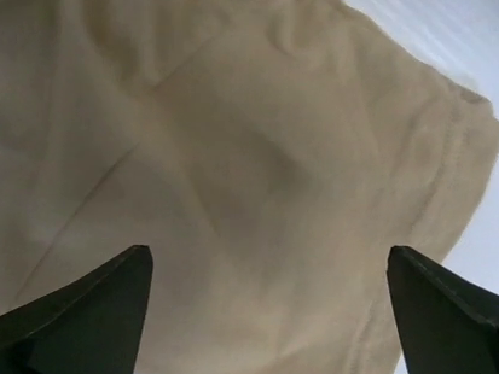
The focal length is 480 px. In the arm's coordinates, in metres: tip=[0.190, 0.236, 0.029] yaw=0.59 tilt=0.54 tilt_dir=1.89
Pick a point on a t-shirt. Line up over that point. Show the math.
T-shirt: pixel (280, 193)
Going straight down, the gripper lands at: (249, 199)
Error right in the picture ≈ 0.013 m
Error up in the picture ≈ 0.002 m
Picture right, in the arm's axes = (cos(yaw), sin(yaw)) = (cos(0.59), sin(0.59)) = (0.831, 0.556)
Picture up, in the arm's axes = (-sin(yaw), cos(yaw)) = (-0.556, 0.831)
Move = error right × picture right + error up × picture up = 0.013 × (0.831, 0.556) + 0.002 × (-0.556, 0.831) = (0.010, 0.009) m
New position = tip + move = (0.190, 0.236) + (0.010, 0.009) = (0.200, 0.245) m
Distance to move = √(0.010² + 0.009²) = 0.013 m
Lined up before the move (within 0.02 m)? 0.013 < 0.02, so yes
